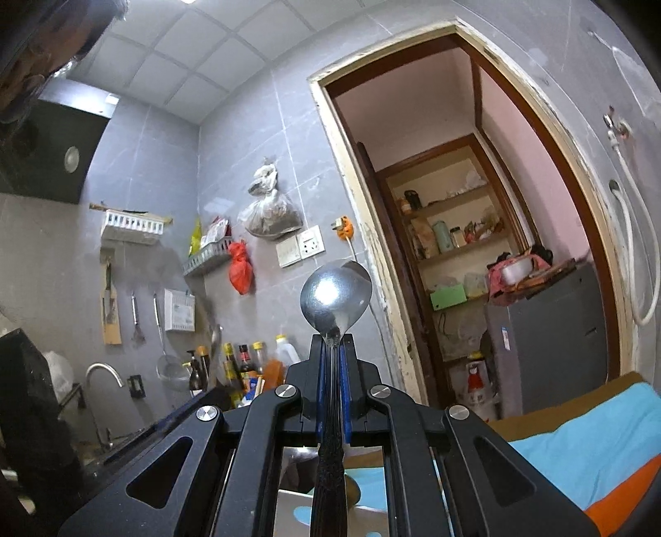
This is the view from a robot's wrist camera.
depth at pixel column 179, row 293	0.854m
closer: pixel column 422, row 289 or pixel column 170, row 248	pixel column 170, row 248
pixel column 189, row 120 depth	1.168m
distance from camera to pixel column 310, row 329	0.763m
camera-to-pixel column 517, row 115 distance	0.805m
viewer distance to pixel column 472, row 209	1.724m
Euclidean distance pixel column 179, row 293 to pixel column 517, row 115	1.748m
